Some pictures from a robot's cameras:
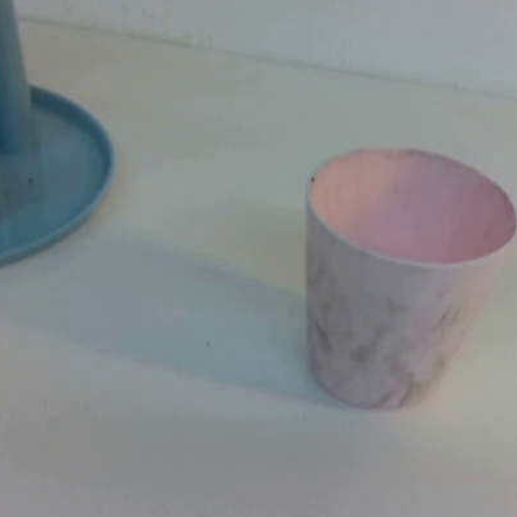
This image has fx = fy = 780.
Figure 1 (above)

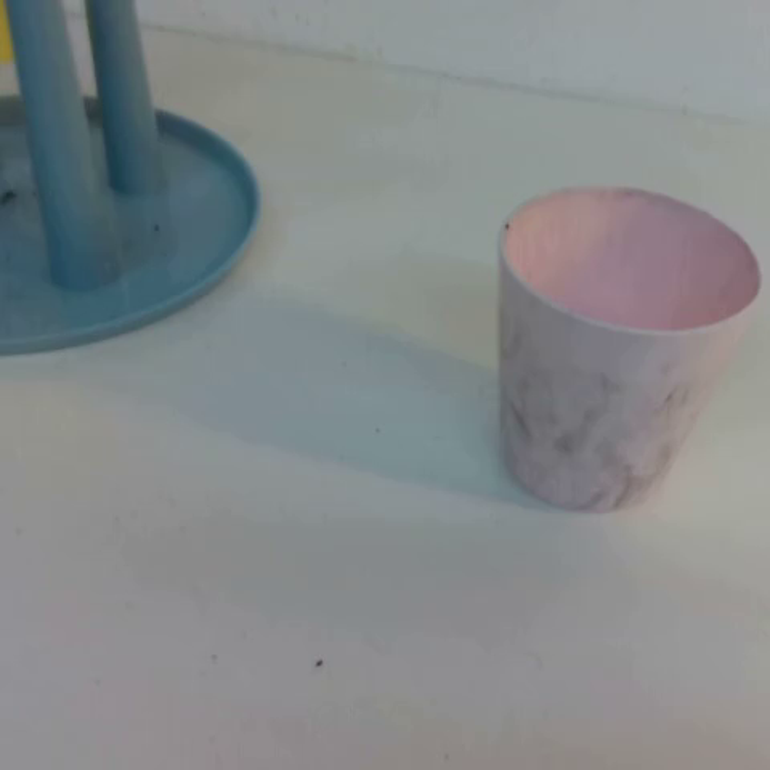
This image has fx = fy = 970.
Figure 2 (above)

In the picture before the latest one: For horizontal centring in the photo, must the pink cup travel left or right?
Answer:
Left
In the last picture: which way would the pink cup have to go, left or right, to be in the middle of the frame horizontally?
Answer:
Left
